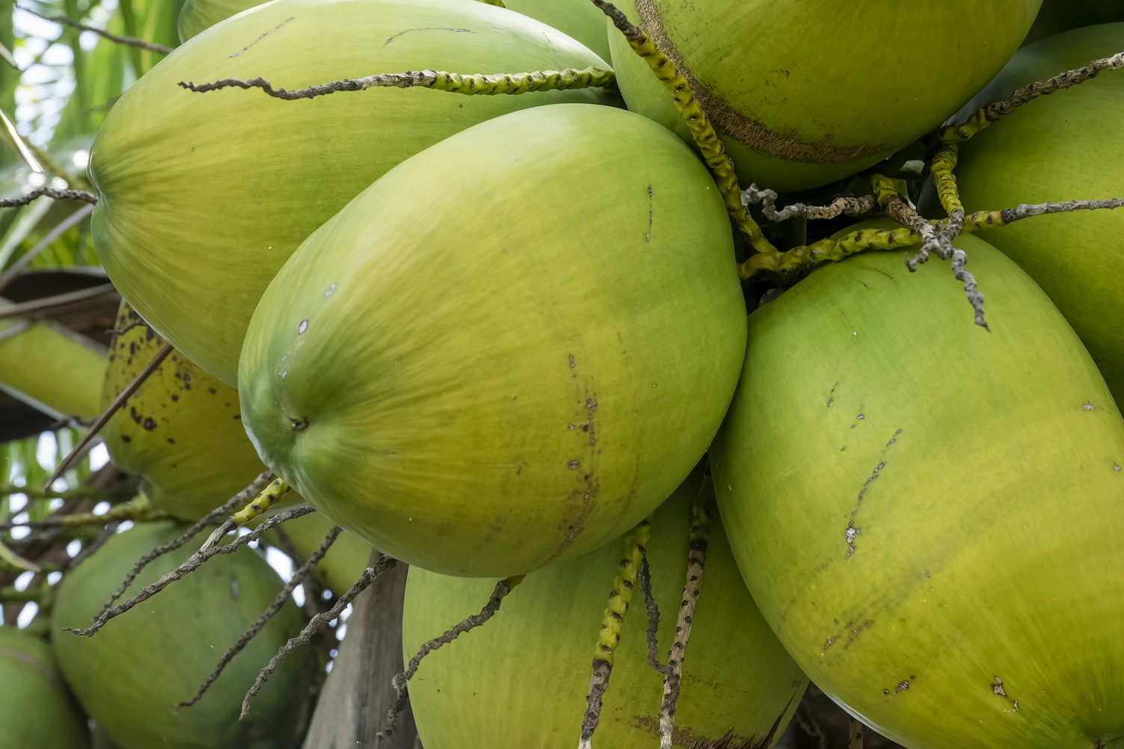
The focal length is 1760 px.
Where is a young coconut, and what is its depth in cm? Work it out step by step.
Position in the image: (283, 152)
Edge pixels: (102, 260), (502, 10)
Size in the image = sqrt((502 - 102)^2 + (260 - 10)^2) = 472 px
True size ≈ 19.2 cm
Depth = focal length * true size / size in the image = 1760 * 19.2 / 472 = 71.6 cm
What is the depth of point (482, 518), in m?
0.629
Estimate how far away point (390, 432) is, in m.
0.620
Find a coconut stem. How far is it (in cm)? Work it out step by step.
Position in the image: (434, 84)
Edge pixels: (179, 84), (610, 81)
Size in the image = sqrt((610 - 179)^2 + (84 - 81)^2) = 431 px
True size ≈ 16.7 cm
Depth = focal length * true size / size in the image = 1760 * 16.7 / 431 = 68.2 cm
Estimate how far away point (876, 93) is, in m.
0.672
